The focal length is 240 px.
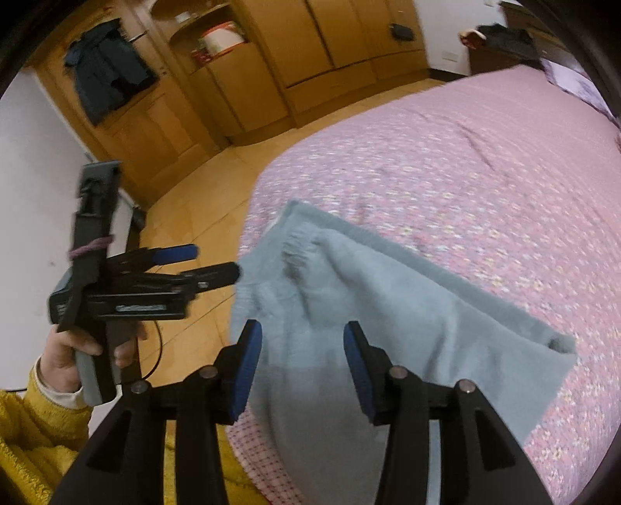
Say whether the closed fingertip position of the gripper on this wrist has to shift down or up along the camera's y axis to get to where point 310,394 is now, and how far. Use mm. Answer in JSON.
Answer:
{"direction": "down", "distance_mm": 70}

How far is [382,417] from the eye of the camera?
6.4 centimetres

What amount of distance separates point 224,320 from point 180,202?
1095mm

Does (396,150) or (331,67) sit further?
(331,67)

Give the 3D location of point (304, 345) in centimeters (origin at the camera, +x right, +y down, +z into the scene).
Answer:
(0.5, 7.4, 20.8)

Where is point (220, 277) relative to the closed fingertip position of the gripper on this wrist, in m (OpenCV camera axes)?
(-0.066, -0.025, 0.059)

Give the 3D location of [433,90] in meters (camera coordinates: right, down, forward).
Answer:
(0.385, -0.498, 0.467)

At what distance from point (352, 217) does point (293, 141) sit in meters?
1.354

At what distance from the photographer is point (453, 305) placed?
0.168 m

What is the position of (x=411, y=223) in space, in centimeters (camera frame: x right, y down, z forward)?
(12.1, -4.3, 23.7)

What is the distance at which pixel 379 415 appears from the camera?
0.209ft

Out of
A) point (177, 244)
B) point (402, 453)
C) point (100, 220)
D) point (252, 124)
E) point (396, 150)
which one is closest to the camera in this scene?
point (402, 453)

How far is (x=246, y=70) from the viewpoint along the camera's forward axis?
112.0 cm

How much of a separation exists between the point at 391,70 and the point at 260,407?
88.73 inches

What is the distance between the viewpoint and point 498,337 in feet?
0.440

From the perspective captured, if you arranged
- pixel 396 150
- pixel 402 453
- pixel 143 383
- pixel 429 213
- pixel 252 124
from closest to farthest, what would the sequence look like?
pixel 402 453 → pixel 143 383 → pixel 429 213 → pixel 396 150 → pixel 252 124

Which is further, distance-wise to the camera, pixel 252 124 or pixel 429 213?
pixel 252 124

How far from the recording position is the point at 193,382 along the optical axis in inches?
2.73

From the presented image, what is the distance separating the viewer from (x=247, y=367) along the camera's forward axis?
9.2 cm

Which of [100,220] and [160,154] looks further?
[160,154]

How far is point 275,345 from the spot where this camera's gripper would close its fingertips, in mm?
100

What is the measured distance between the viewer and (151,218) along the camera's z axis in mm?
1582

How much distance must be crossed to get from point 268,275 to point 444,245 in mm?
195

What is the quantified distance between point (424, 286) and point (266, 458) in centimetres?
19.8

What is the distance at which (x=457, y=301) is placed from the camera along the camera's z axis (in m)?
0.168

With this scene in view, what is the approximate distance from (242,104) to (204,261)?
1.093m

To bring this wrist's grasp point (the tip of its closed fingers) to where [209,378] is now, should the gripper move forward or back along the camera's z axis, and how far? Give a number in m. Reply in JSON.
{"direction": "back", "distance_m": 0.057}
